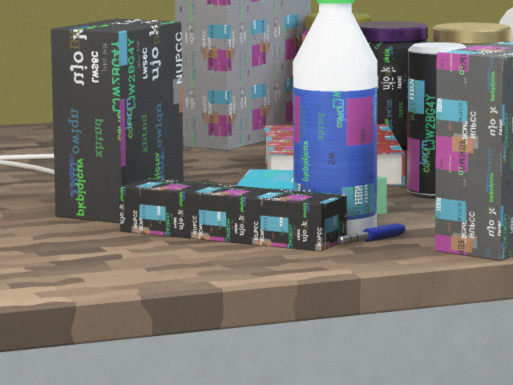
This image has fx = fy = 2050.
Could you work out the distance between the plug at <374, 233> and the box at <115, 111>?
Answer:
0.24 m
camera to point <369, 116> distance pls
Answer:
1.64 m
Give me the range from the camera to the box at <115, 111>.
Answer:
1.70 m
